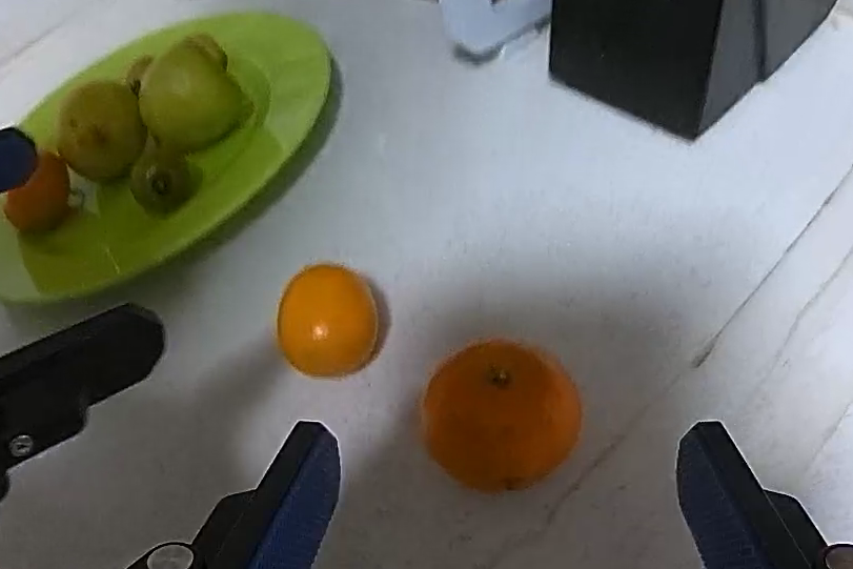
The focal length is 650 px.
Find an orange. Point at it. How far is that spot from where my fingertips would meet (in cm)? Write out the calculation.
Where the fingertips would meet: pixel (512, 433), depth ≈ 12.9 cm
Orange: pixel (501, 408), depth ≈ 15.7 cm
Ahead = object depth − fingertip depth = 15.7 − 12.9 = 2.8 cm
Right of the fingertips ≈ -0.3 cm
Down from the fingertips ≈ 0.1 cm
Distance = √(ahead² + right² + down²) = √(2.8² + (-0.3)² + 0.1²) = 2.8 cm
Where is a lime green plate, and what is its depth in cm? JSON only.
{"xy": [279, 62], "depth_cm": 31.5}
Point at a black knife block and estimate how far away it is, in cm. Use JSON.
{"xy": [676, 5], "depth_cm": 22.8}
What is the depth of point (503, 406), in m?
0.157
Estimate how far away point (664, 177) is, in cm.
25.2
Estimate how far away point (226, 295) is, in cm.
23.2
